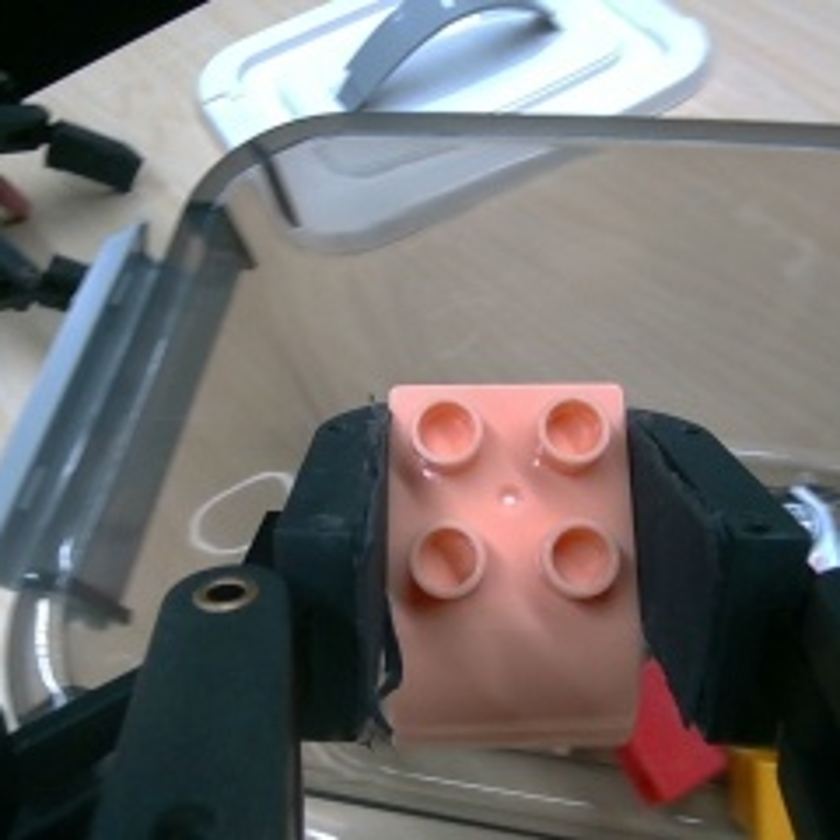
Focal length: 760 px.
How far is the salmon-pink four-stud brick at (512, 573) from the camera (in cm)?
10.5
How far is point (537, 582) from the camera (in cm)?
10.3
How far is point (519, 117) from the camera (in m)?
0.191
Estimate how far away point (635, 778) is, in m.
0.201
